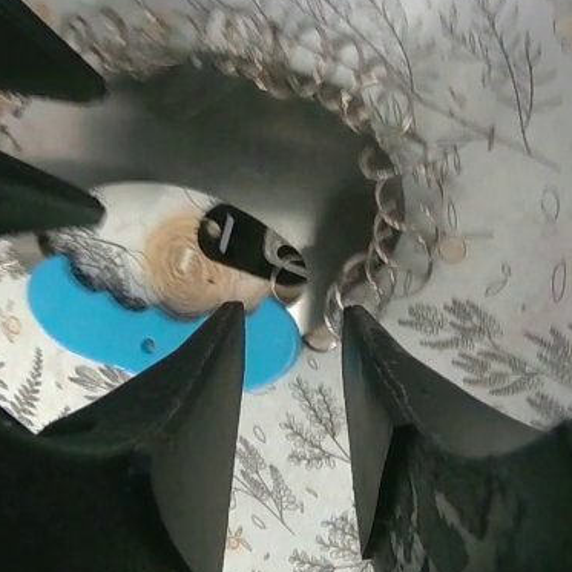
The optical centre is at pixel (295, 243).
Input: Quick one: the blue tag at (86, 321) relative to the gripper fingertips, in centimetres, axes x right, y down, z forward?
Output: (-8.3, 1.3, 9.0)
